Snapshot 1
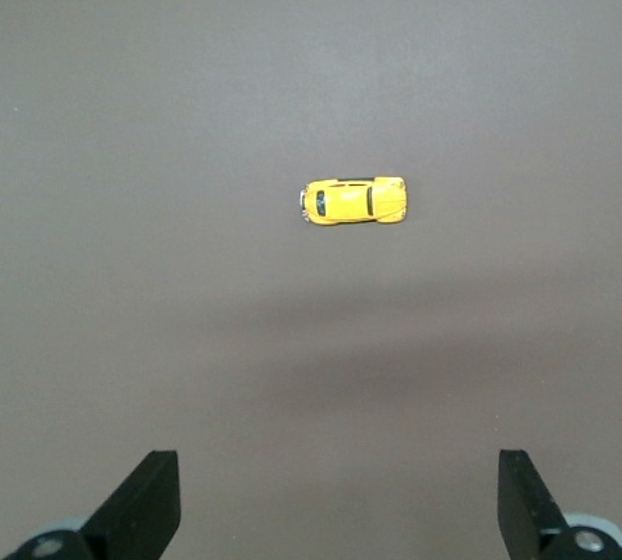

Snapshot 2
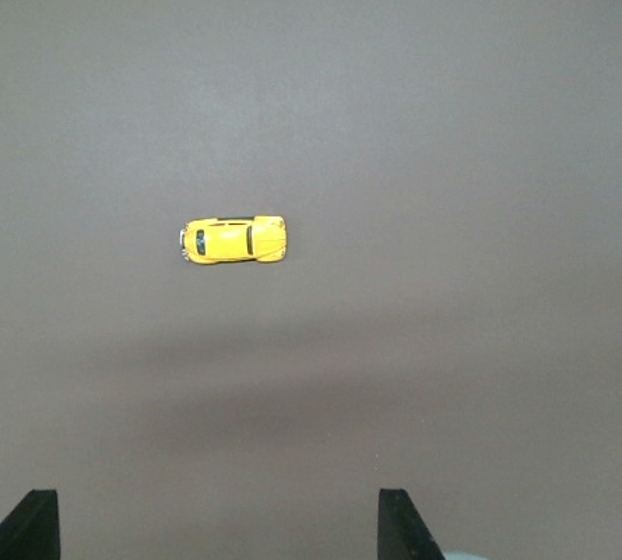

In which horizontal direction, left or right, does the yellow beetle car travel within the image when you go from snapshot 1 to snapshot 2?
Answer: left
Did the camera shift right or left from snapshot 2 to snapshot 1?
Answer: left
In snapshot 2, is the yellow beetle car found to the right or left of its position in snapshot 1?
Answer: left
